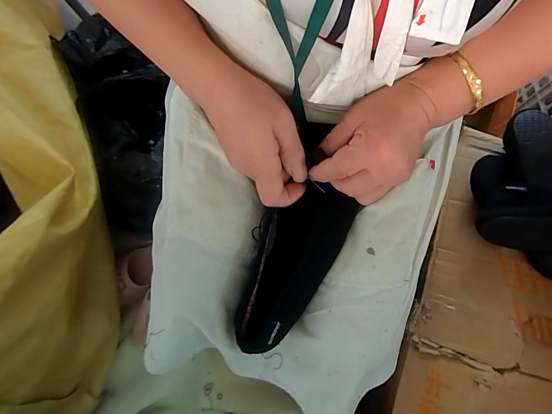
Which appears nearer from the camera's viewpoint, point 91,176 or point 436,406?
point 436,406

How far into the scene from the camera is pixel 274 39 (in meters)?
0.238

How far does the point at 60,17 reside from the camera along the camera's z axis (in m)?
0.932

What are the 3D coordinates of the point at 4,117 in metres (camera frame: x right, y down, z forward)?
(-0.398, -0.133, 0.531)

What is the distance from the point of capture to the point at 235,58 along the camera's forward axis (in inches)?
11.54

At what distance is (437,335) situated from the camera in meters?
0.470

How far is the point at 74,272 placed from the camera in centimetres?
58.5

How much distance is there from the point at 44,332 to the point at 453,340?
2.087 ft

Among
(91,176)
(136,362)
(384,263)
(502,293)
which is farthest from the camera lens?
(136,362)

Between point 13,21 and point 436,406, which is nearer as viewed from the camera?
point 436,406

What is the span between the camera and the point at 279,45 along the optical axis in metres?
0.243

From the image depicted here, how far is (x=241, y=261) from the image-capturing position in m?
0.373

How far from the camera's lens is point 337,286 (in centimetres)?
33.9

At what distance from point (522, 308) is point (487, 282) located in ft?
0.194

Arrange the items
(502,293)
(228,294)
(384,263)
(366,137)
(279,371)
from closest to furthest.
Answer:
(366,137), (384,263), (228,294), (279,371), (502,293)

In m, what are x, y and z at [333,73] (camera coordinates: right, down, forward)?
(0.043, -0.098, 0.234)

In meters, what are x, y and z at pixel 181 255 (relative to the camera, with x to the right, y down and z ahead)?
(-0.098, 0.052, 0.359)

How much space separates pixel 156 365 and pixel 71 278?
0.290 m

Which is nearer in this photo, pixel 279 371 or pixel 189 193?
pixel 189 193

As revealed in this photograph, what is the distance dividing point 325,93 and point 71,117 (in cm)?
54.5

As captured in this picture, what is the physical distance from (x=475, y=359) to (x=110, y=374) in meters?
0.737

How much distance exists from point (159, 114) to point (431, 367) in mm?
754

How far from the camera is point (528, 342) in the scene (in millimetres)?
431
